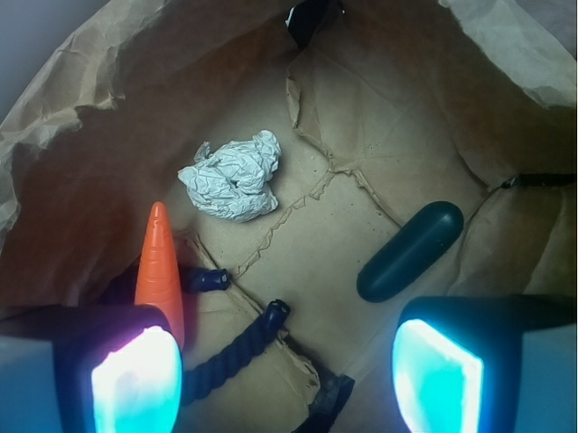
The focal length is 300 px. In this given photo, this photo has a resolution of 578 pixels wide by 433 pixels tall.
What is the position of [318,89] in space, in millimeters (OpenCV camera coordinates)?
(29, -88, 197)

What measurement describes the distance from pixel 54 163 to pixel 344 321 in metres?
0.185

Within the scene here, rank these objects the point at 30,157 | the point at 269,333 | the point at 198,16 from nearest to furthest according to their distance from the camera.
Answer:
the point at 30,157, the point at 198,16, the point at 269,333

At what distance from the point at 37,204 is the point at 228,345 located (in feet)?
0.458

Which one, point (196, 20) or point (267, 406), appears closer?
point (196, 20)

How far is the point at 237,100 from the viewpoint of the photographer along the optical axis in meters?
0.201

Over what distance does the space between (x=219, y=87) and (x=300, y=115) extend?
56mm

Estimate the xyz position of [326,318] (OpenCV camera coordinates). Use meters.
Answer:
(0.034, 0.065, 0.196)

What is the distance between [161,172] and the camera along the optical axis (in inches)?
7.89

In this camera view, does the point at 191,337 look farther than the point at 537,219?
Yes

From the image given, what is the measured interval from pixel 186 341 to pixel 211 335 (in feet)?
0.063

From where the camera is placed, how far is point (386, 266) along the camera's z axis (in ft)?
0.576

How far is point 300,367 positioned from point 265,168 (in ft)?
0.390

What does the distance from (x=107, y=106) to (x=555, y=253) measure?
0.646 feet

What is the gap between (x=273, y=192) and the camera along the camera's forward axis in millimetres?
205

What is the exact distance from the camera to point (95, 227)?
185 millimetres

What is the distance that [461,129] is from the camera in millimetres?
169

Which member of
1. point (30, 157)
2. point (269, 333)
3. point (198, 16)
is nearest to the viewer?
point (30, 157)

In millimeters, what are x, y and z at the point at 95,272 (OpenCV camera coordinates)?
(-126, 37, 203)

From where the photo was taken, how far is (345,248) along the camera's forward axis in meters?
0.198

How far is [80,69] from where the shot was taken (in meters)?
0.102

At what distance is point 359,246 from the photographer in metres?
0.197

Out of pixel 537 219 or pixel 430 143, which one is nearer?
pixel 537 219
